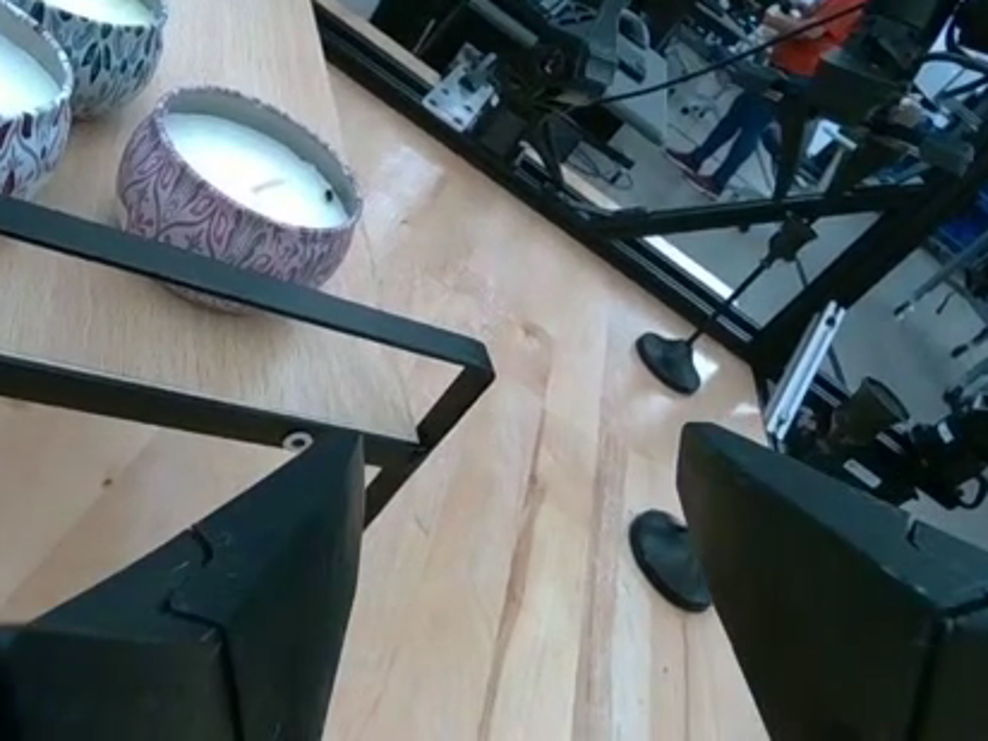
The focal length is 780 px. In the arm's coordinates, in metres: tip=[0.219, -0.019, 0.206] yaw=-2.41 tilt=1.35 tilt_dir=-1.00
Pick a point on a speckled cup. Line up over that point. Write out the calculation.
Speckled cup: at (181, 212)
Spot straight below the gripper: below the image
Error right in the image ≈ -0.055 m
Error up in the image ≈ 0.082 m
Image right, in the arm's axes = (cos(yaw), sin(yaw)) = (cos(-2.41), sin(-2.41)) = (-0.744, -0.668)
Image up, in the arm's axes = (-sin(yaw), cos(yaw)) = (0.668, -0.744)
Move = error right × image right + error up × image up = -0.055 × (-0.744, -0.668) + 0.082 × (0.668, -0.744) = (0.096, -0.024) m
Goal = tip + move = (0.219, -0.019) + (0.096, -0.024) = (0.315, -0.043) m
Length of the move = √(0.096² + (-0.024)²) = 0.099 m
Lined up before the move (within 0.02 m)? 0.099 ≥ 0.02, so no
